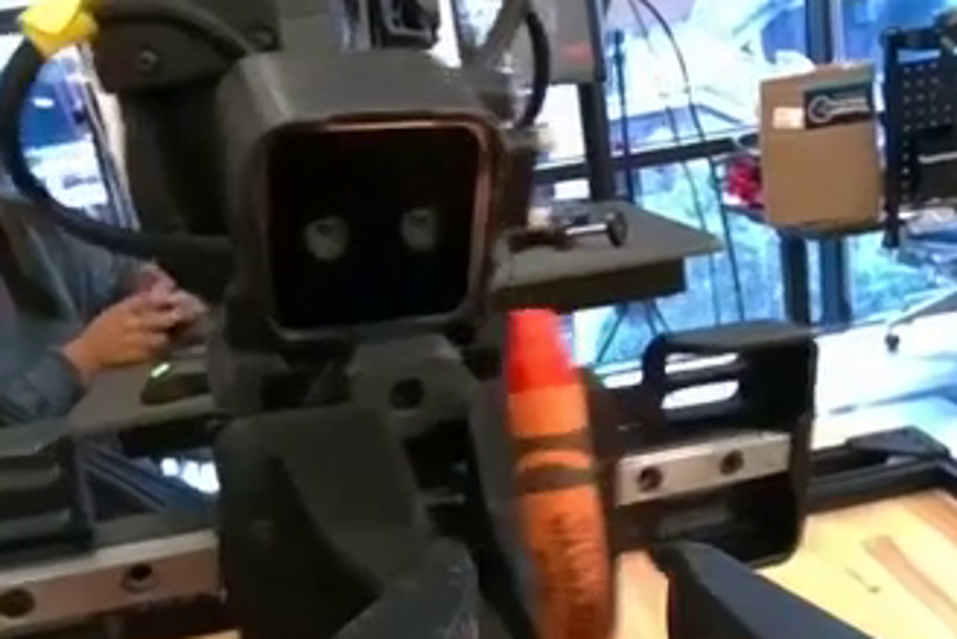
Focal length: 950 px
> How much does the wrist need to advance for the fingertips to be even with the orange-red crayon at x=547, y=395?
0.8 centimetres.
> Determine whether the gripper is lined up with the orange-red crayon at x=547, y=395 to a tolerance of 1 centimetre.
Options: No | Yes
No
